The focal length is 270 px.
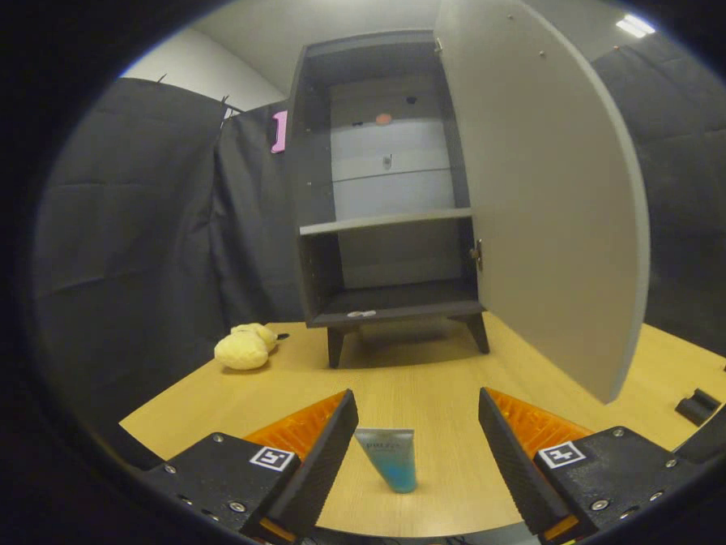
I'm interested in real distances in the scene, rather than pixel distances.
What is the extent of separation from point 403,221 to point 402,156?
0.39 metres

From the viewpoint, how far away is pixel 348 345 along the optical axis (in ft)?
2.16

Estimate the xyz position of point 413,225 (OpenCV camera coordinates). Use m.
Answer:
(0.130, -0.142, 0.684)

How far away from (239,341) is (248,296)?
0.54 m

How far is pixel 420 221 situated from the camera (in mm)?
444

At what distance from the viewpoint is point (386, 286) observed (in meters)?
0.70

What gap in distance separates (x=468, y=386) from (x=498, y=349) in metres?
0.15

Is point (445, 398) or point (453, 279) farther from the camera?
point (453, 279)

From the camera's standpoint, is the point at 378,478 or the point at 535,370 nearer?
the point at 378,478

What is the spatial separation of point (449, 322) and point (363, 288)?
0.864ft

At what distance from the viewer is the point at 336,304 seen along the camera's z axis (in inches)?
22.92

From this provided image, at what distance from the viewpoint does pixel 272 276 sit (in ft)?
3.41

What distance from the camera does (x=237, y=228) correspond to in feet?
3.46

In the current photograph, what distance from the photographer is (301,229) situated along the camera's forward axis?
0.49 metres

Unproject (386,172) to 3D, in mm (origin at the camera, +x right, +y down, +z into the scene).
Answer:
(54, -329, 713)

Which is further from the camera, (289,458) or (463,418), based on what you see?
(463,418)

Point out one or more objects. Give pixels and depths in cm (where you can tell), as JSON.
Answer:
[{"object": "wooden table", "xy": [424, 377], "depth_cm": 43.5}, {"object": "small blue tube", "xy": [389, 459]}, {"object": "dark cabinet", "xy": [387, 182], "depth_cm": 71.6}, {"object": "yellow plush toy", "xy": [245, 348], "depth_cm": 55.2}]

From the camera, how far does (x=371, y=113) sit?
69.9 cm
